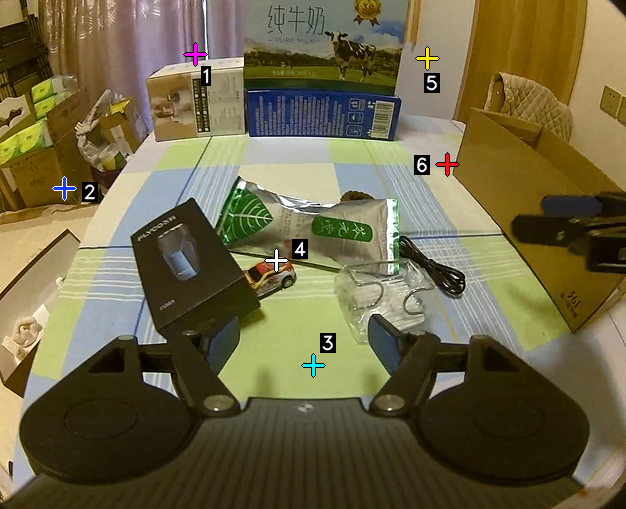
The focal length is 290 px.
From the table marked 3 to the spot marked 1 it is 149 cm.
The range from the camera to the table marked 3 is 22 cm.
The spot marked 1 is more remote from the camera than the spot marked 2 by 36 cm.
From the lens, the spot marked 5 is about 76 cm away.
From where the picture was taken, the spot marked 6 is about 48 cm away.
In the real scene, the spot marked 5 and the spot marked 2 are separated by 134 cm, point to point.
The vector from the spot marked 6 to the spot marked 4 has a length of 39 cm.
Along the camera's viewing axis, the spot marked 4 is 27 cm out.
